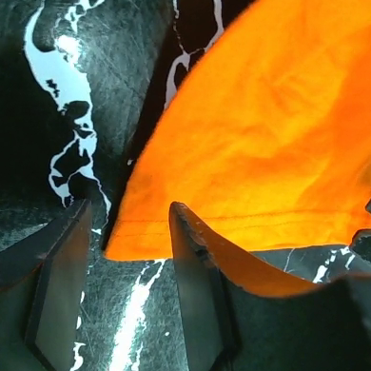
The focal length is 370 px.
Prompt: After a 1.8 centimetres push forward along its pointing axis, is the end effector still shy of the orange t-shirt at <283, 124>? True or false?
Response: True

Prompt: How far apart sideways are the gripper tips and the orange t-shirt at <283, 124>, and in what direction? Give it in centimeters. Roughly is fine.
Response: About 7 centimetres to the right, I think.

